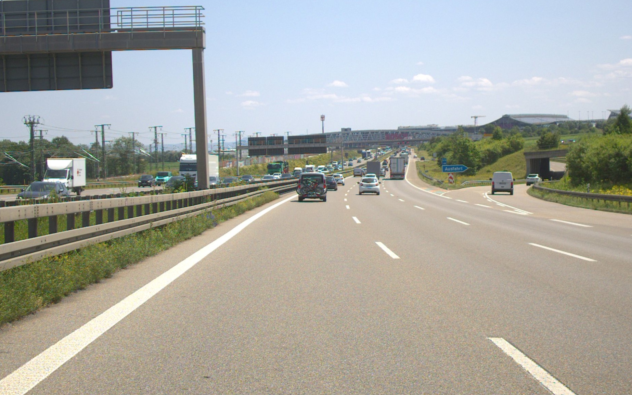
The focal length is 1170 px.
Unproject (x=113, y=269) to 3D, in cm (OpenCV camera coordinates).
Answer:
(-293, 104, 1694)

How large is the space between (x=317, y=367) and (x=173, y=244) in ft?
50.9

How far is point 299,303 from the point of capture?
1477cm

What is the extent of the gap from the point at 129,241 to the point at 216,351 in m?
11.4

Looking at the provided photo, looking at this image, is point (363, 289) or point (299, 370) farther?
point (363, 289)

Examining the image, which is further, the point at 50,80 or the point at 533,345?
the point at 50,80

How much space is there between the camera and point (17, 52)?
54.2 meters

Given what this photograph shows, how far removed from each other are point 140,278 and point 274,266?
143 inches

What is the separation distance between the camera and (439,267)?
20.9 meters

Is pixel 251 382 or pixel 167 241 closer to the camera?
pixel 251 382

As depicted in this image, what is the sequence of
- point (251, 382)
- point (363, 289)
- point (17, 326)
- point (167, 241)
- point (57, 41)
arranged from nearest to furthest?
point (251, 382), point (17, 326), point (363, 289), point (167, 241), point (57, 41)

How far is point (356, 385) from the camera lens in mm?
8863

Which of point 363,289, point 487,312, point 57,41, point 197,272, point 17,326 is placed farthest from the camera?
point 57,41

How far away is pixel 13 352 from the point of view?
1034 centimetres

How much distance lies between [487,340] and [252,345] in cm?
231

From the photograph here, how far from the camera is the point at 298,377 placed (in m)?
9.23

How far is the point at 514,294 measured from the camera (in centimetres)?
1609

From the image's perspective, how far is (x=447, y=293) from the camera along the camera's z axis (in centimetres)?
1617

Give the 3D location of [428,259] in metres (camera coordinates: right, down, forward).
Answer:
(2.23, 1.22, 23.25)

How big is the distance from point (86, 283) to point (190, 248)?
10.7 metres

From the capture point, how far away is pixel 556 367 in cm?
989

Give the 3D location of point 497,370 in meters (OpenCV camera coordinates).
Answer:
(1.49, 1.41, 9.64)

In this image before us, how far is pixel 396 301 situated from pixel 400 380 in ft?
19.7
